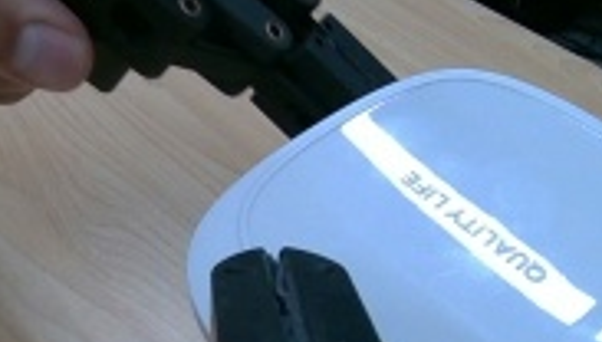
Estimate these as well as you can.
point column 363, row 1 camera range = 49.0 cm
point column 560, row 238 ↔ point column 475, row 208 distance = 1.5 cm
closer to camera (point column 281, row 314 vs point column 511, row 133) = point column 281, row 314
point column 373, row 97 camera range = 15.9 cm
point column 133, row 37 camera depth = 16.0 cm
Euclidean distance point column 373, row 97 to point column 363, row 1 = 34.5 cm
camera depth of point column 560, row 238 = 12.7 cm
